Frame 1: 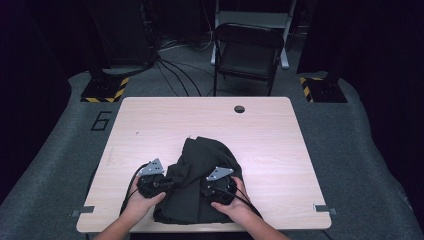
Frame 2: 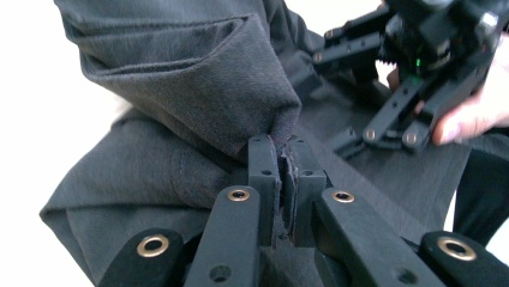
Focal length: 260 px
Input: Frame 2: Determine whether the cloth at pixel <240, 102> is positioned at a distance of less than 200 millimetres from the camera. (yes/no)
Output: yes
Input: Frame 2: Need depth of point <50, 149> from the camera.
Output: around 170 millimetres
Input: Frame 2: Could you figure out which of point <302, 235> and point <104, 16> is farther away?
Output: point <104, 16>
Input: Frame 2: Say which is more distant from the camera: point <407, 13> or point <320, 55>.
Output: point <320, 55>
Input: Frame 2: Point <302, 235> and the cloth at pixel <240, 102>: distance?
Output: around 56 millimetres
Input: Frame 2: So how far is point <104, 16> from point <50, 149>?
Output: around 106 millimetres
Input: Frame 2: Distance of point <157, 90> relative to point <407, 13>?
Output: around 143 millimetres
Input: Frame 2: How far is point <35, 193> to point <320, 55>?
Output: around 212 millimetres
